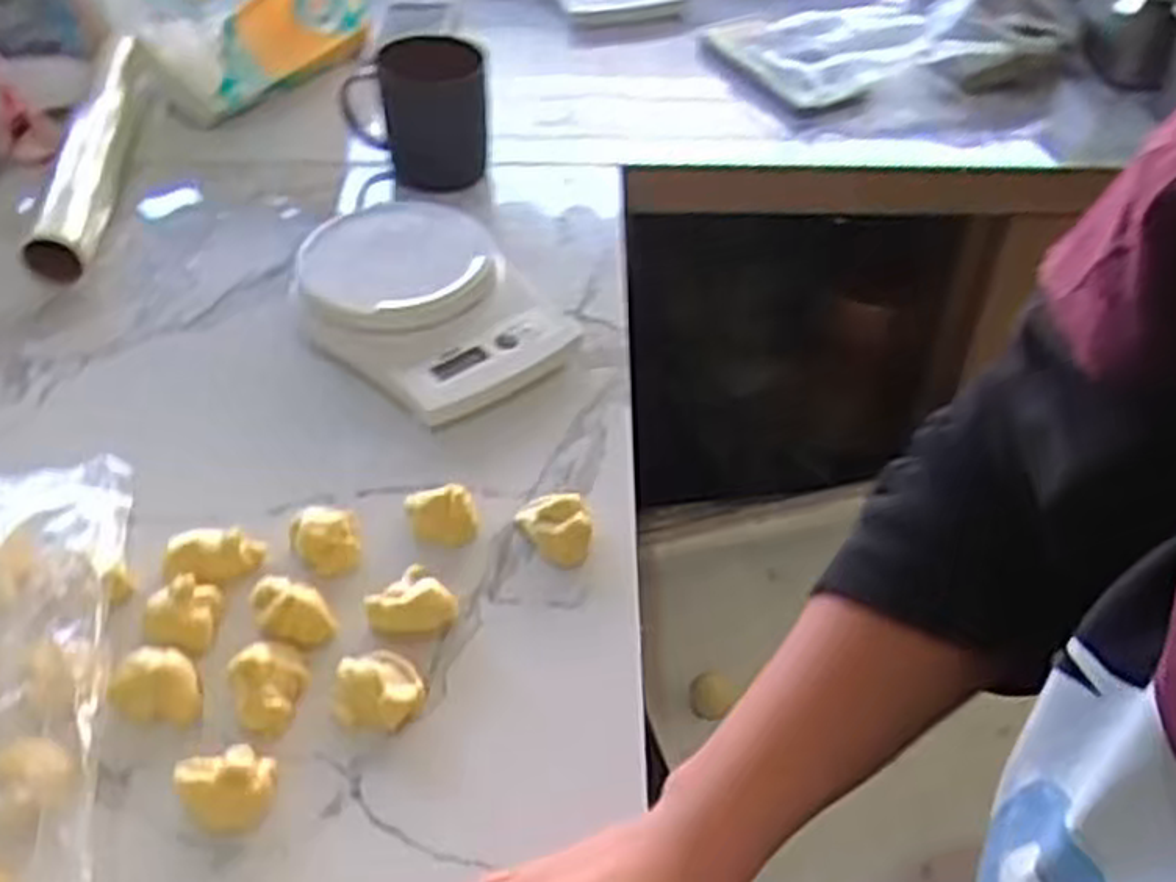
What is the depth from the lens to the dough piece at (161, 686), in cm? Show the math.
Edge pixels: (108, 687), (201, 687)
Real size across the line of sight ~ 4.5 cm
Size in pixels = 201 - 108 = 93 px
Focal length ~ 1130 px
Depth = focal length * real size / size in pixels = 1130 * 4.5 / 93 = 54.7 cm
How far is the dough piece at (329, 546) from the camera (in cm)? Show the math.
Edge pixels: (325, 506), (325, 578)
Real size across the line of sight ~ 3.9 cm
Size in pixels = 578 - 506 = 72 px
Depth = focal length * real size / size in pixels = 1130 * 3.9 / 72 = 61.2 cm
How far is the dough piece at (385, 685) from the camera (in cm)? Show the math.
Edge pixels: (333, 690), (426, 690)
Real size across the line of sight ~ 4.4 cm
Size in pixels = 426 - 333 = 93 px
Depth = focal length * real size / size in pixels = 1130 * 4.4 / 93 = 53.5 cm
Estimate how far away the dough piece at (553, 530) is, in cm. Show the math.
Edge pixels: (515, 524), (593, 524)
Real size across the line of sight ~ 4.2 cm
Size in pixels = 593 - 515 = 78 px
Depth = focal length * real size / size in pixels = 1130 * 4.2 / 78 = 60.8 cm
